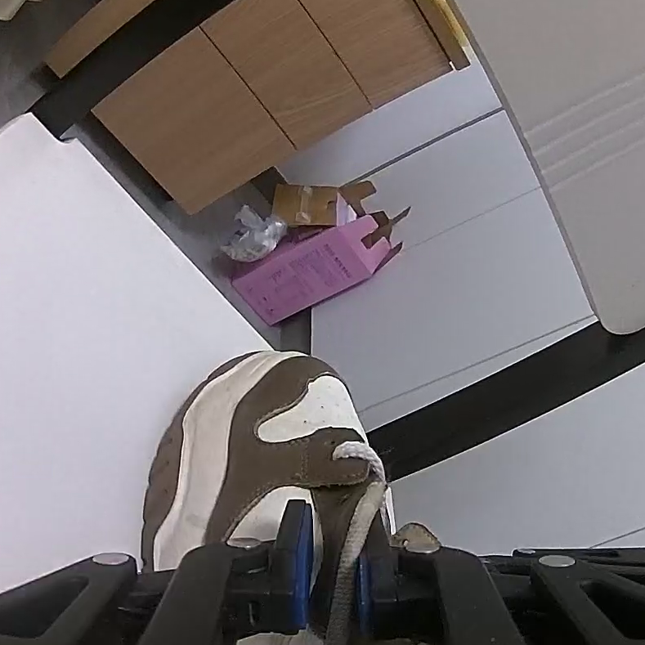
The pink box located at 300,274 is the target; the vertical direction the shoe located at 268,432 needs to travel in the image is up.
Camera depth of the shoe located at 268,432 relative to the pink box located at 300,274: closer.
